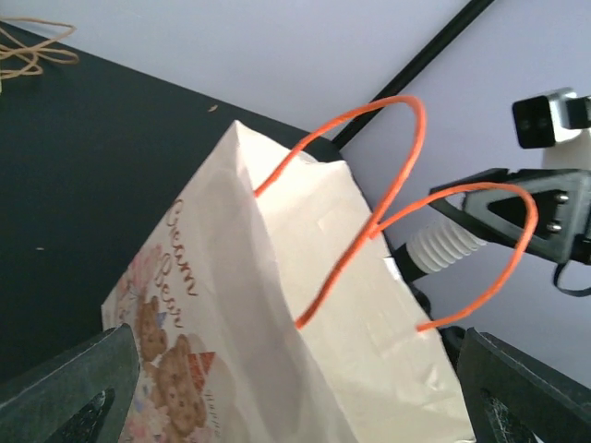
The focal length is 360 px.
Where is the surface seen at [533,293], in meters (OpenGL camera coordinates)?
(0.493, -0.144, -0.746)

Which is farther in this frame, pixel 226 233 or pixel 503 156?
pixel 503 156

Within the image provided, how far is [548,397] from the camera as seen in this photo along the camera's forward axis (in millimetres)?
61

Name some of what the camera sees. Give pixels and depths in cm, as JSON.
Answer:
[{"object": "bag", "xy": [277, 351], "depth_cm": 16.7}]

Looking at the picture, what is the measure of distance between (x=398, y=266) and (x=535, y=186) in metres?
0.491

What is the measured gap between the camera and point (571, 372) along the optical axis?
69.8 centimetres

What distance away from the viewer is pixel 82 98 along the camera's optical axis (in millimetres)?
523

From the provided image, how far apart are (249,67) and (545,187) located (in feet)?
2.161

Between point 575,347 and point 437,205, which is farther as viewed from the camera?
point 575,347

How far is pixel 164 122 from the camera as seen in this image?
61.2 centimetres

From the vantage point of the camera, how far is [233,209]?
0.204 m

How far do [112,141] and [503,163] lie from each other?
777 millimetres

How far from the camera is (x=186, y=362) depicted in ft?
0.737

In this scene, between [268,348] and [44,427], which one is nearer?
[44,427]

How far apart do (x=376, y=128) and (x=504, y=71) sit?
33.6 centimetres

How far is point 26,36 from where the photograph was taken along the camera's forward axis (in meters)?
0.525

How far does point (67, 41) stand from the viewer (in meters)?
0.588

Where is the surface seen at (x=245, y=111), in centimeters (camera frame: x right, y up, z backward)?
(-11.6, 25.5, -81.9)
